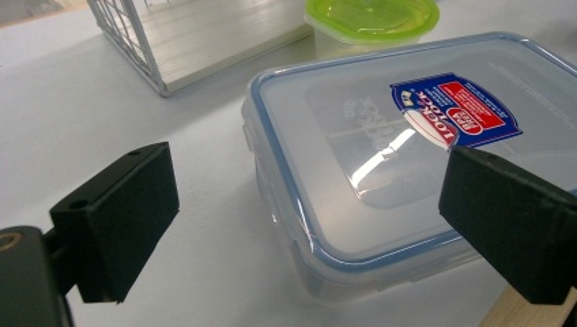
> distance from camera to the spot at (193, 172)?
Around 208 mm.
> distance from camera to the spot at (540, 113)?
Around 158 mm.
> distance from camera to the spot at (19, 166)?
Around 209 mm.
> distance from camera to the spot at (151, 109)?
Around 249 mm.
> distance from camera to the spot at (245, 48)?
Around 284 mm.
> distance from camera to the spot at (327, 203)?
Around 123 mm.
